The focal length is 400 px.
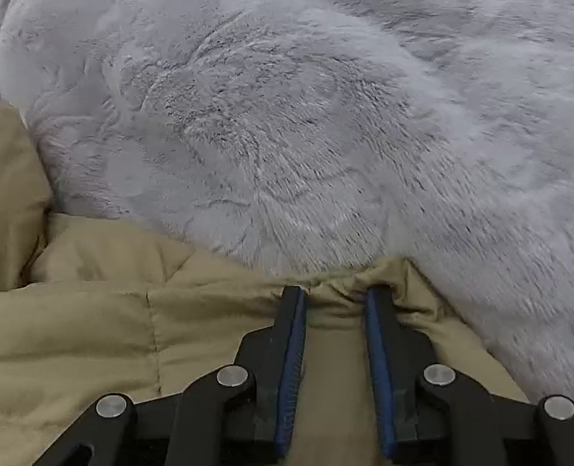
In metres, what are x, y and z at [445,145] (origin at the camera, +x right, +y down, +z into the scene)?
(0.044, -0.024, 0.103)

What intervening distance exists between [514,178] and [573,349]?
48 mm

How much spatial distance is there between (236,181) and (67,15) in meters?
0.189

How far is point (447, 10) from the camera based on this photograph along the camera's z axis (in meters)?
0.124

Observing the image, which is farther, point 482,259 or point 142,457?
point 482,259

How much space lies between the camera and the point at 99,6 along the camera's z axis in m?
0.196

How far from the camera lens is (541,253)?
0.086m

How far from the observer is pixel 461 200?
9.9 centimetres

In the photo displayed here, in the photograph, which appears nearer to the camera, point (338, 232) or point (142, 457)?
point (142, 457)

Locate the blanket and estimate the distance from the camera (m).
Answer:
(476, 50), 0.113 m

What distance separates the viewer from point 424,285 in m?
0.103

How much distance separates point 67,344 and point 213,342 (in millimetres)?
46

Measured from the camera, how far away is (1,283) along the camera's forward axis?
12.9 centimetres

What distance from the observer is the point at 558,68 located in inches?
3.91

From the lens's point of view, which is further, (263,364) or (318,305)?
(318,305)

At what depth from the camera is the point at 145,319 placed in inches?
4.39

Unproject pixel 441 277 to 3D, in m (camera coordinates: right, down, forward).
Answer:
(0.040, 0.012, 0.100)

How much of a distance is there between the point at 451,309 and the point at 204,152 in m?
0.100
